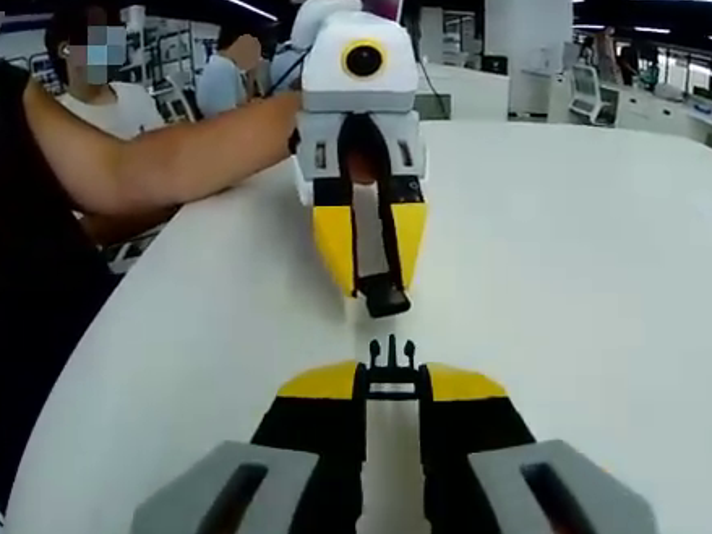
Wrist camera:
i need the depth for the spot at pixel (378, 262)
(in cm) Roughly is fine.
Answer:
23
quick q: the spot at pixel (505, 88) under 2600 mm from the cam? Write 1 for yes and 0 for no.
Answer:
1
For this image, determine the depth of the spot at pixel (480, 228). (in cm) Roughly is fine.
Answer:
25
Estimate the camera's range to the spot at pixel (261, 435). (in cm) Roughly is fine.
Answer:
7
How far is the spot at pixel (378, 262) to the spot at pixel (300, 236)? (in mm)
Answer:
71
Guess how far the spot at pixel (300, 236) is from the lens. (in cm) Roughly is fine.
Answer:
26
